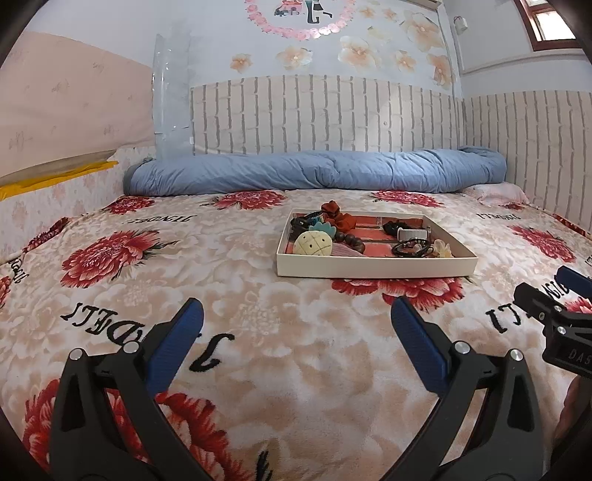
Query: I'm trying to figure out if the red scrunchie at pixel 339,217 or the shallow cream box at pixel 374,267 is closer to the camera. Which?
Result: The nearer to the camera, of the red scrunchie at pixel 339,217 and the shallow cream box at pixel 374,267, is the shallow cream box.
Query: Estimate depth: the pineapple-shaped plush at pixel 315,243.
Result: From where the picture was taken, the pineapple-shaped plush at pixel 315,243 is about 32.9 centimetres away.
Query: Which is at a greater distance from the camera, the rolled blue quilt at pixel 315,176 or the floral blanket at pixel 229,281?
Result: Ranking the rolled blue quilt at pixel 315,176 and the floral blanket at pixel 229,281 by depth, the farther comes out as the rolled blue quilt.
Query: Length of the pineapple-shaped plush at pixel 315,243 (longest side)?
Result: At full length, the pineapple-shaped plush at pixel 315,243 measures close to 5.7 centimetres.
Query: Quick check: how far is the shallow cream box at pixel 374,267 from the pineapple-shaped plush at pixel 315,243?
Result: The direct distance between the shallow cream box at pixel 374,267 and the pineapple-shaped plush at pixel 315,243 works out to 9.1 centimetres.
